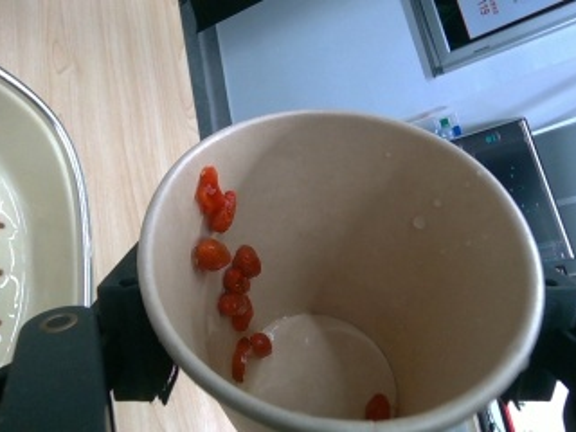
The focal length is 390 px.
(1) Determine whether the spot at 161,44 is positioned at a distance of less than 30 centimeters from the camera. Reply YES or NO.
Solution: NO.
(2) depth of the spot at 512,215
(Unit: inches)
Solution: 3.0 inches.
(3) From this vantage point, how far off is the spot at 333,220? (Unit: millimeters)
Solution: 119 millimeters.
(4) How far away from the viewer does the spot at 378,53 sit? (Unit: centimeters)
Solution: 145.2 centimeters.
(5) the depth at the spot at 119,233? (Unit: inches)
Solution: 13.2 inches.
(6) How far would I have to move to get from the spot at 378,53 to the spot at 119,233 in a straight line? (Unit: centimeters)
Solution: 136.6 centimeters.
